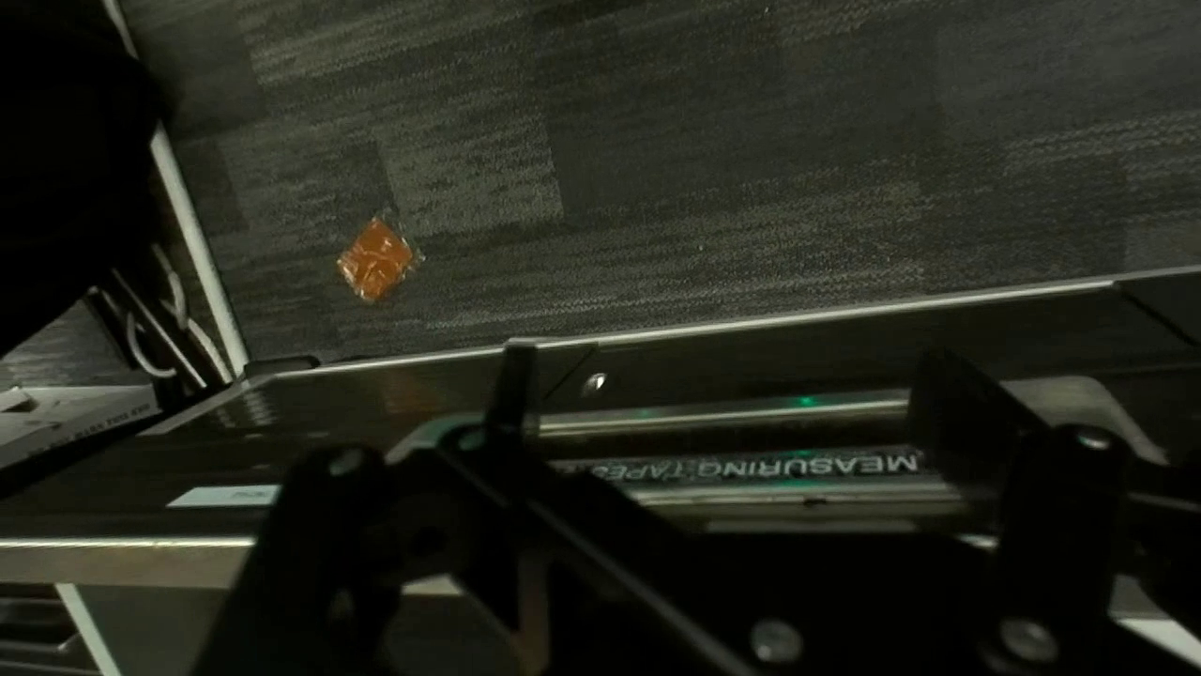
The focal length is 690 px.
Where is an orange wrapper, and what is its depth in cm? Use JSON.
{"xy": [375, 260], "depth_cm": 127.3}
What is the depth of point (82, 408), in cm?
146.0
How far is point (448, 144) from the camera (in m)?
1.16
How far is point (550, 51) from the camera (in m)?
1.07
